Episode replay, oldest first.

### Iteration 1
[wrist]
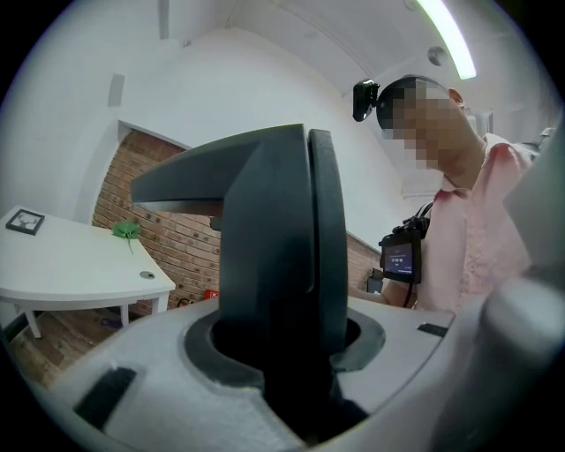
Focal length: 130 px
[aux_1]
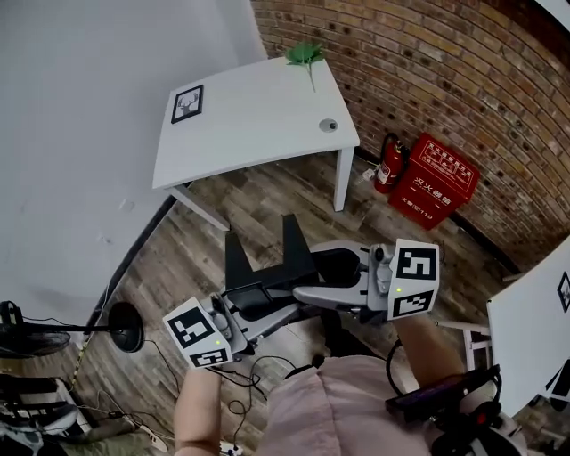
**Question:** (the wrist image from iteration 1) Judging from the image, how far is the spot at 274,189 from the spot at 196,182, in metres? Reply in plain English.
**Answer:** It's about 0.056 m.


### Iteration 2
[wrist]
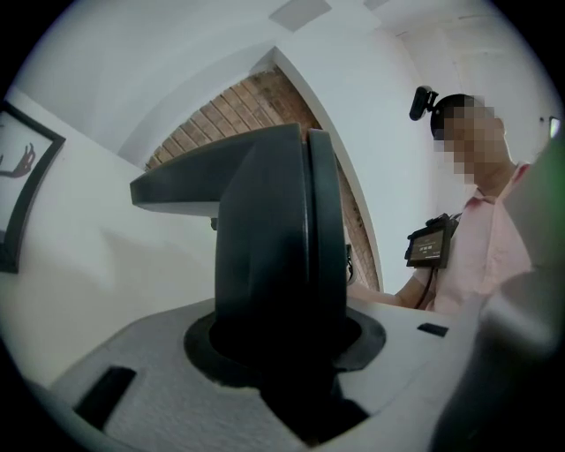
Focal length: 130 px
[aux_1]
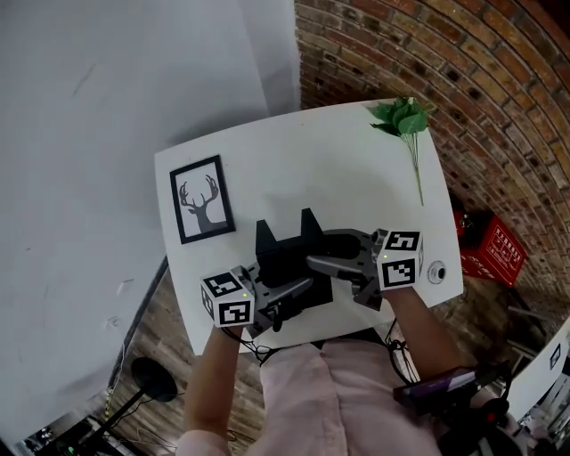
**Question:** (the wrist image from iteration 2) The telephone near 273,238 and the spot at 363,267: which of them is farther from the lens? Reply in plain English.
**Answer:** The spot at 363,267 is farther.

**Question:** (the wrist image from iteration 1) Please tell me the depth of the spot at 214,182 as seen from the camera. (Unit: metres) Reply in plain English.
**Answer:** I'd estimate 0.074 m.

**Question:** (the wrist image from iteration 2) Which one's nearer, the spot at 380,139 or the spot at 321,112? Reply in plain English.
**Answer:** I'd say the spot at 321,112.

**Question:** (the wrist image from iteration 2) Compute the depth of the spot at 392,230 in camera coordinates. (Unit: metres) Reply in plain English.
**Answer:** Roughly 1.020 m from the viewpoint.

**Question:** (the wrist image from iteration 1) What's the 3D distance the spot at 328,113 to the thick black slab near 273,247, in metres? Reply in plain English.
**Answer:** ~1.749 m

